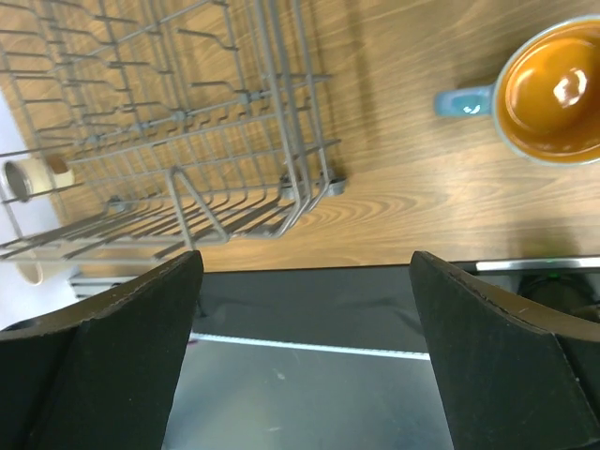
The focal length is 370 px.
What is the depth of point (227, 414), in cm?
66.9
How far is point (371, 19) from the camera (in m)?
0.358
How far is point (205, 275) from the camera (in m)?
0.582
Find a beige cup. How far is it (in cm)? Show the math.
Position in the image: (30, 175)
Edges: (33, 158), (45, 192)
Apparent size = √((45 - 33)² + (192 - 158)²) = 36 px
True size ≈ 6.6 cm
Depth = focal length · true size / apparent size = 370 · 6.6 / 36 = 67.8 cm
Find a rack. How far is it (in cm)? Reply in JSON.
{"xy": [178, 107], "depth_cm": 50.0}
